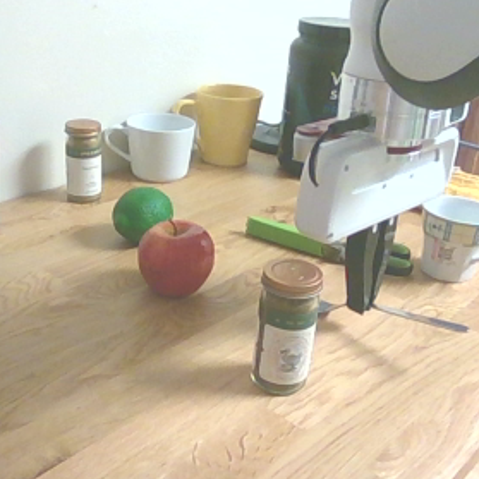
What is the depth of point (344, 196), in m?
0.538
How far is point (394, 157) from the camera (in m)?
0.575
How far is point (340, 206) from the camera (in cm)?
53.9
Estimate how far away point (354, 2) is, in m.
0.537
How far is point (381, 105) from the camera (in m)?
0.536
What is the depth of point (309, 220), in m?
0.543
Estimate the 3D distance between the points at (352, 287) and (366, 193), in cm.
11.8
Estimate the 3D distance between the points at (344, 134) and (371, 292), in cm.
17.4
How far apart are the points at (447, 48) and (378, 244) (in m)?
0.249
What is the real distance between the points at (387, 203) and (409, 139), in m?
0.060
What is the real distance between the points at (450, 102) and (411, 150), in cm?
14.0
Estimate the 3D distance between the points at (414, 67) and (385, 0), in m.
0.047
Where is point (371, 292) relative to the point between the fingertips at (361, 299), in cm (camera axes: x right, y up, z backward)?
0.6, 0.8, 1.5
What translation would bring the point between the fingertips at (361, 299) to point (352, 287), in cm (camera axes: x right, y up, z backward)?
-1.1, 1.2, 0.9
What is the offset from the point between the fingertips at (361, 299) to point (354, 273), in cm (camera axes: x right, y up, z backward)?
-1.2, 2.6, 1.8
